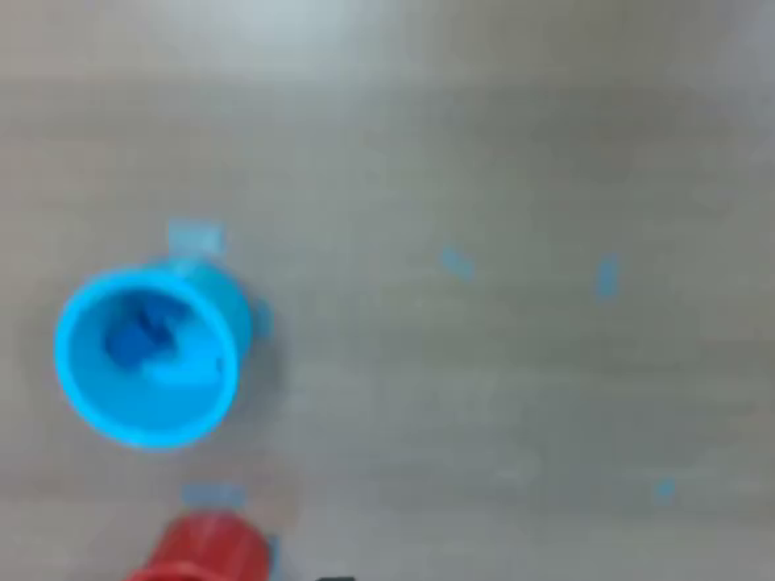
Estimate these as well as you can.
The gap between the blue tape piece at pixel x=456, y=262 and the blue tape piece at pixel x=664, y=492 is 19.3 centimeters.
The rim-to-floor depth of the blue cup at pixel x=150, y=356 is 6.8 centimeters.
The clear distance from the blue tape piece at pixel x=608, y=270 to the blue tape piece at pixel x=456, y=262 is 7.4 centimeters.
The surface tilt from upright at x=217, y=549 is 7°.
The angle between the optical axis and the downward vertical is 18°.
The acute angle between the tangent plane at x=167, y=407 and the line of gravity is 1°.
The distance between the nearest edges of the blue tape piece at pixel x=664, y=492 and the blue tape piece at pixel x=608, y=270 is 13.7 centimeters.
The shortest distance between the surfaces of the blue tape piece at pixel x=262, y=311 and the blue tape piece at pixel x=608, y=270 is 20.4 centimeters.
